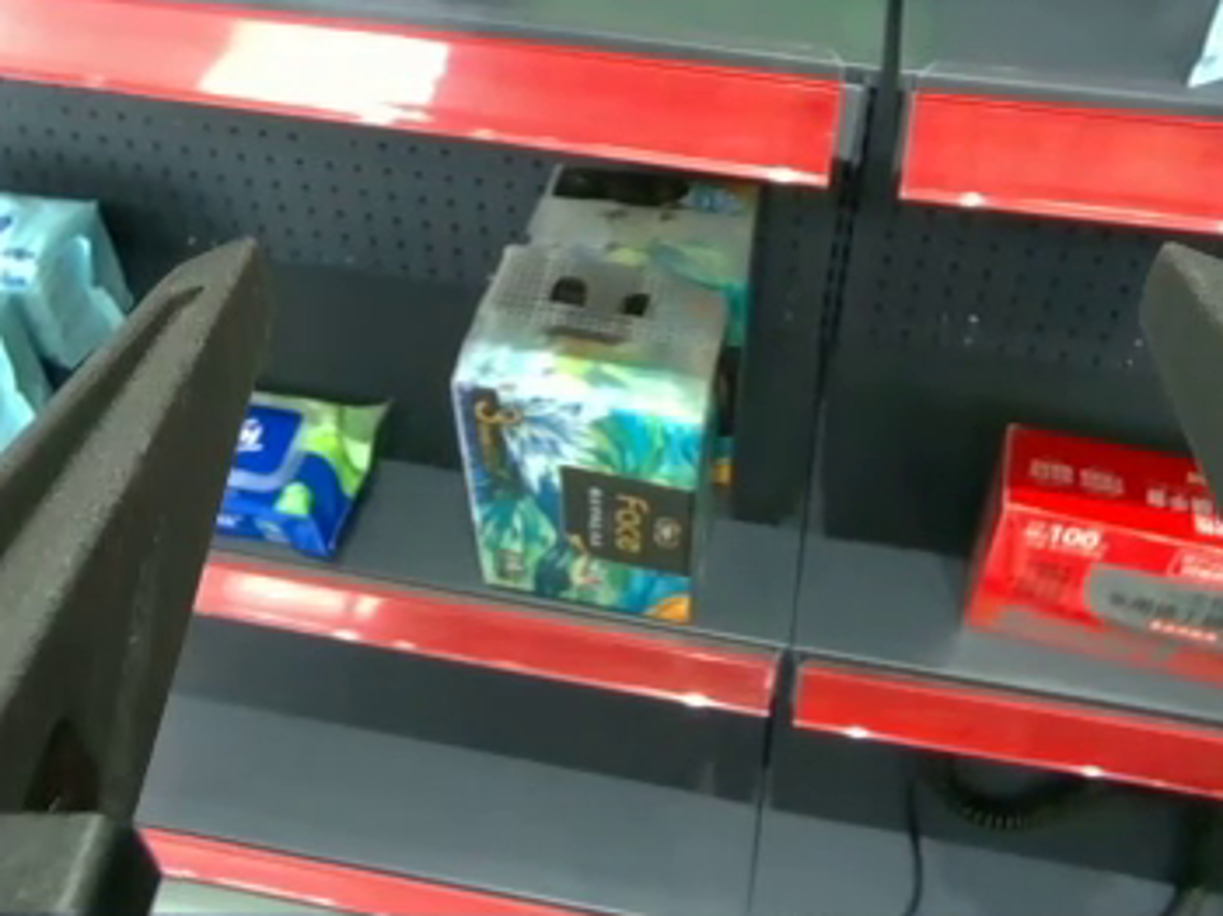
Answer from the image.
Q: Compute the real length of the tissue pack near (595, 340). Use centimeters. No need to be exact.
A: 19 cm
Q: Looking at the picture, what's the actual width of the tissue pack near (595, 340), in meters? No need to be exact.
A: 0.12 m
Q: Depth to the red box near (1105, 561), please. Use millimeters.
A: 618 mm
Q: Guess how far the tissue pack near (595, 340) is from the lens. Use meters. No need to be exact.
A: 0.57 m
